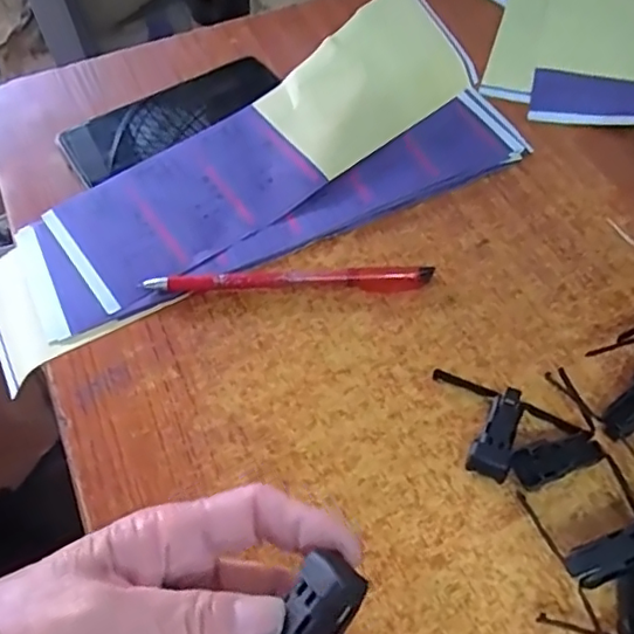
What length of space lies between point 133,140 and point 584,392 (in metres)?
0.366

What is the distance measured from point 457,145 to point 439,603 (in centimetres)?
29.9

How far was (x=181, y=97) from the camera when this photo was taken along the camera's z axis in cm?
50.6

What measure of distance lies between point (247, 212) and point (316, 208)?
4.6cm

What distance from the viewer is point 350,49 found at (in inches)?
18.54

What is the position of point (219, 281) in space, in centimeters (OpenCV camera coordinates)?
(-6.0, -2.2, 39.7)

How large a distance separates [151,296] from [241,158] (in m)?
0.118

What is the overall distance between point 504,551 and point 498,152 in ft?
0.889

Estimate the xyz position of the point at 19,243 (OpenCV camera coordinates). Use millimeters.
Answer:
(-198, -49, 433)

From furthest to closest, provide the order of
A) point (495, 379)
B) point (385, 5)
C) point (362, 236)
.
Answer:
point (385, 5) → point (362, 236) → point (495, 379)

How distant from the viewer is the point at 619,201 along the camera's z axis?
1.423 ft

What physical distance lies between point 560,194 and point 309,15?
26.0cm

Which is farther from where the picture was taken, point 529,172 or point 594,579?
point 529,172

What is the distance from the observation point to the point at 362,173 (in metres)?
0.443

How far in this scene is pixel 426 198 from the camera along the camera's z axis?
1.444ft

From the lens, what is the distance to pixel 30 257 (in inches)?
17.39

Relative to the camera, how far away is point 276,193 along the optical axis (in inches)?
17.31

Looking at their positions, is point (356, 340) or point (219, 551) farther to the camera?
point (356, 340)

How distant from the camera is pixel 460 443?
344 mm

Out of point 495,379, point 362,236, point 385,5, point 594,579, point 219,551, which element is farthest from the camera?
point 385,5

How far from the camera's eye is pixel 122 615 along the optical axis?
0.190m

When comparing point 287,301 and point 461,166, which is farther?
point 461,166

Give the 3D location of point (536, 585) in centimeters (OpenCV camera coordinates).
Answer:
(10.2, 12.5, 30.4)
